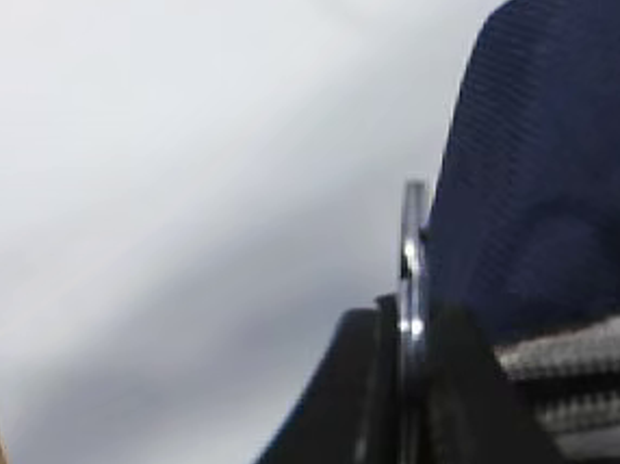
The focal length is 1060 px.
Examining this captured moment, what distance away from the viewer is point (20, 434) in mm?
424

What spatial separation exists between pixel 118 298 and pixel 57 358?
0.033 m

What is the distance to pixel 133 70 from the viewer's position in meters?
0.546

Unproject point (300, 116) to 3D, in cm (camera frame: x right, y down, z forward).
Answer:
(-0.5, -5.4, 49.5)

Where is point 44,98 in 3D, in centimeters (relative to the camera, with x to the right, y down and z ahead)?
(-13.3, -6.8, 54.8)

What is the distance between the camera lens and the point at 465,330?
0.108m

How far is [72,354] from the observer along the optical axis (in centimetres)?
44.0

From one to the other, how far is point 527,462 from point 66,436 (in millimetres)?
354

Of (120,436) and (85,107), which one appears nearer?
(120,436)

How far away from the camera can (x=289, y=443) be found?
0.294 feet

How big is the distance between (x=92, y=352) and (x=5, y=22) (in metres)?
0.244

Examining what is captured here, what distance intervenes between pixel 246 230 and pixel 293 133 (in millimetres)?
57

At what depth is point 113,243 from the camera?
1.548 ft

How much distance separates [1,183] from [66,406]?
0.137 m

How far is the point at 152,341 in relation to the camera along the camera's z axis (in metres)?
0.433

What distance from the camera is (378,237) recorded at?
0.436 metres

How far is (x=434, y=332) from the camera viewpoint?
10.8 centimetres

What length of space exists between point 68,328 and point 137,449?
7.0 centimetres

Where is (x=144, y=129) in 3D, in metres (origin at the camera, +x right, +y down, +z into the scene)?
(-0.079, -0.049, 0.514)
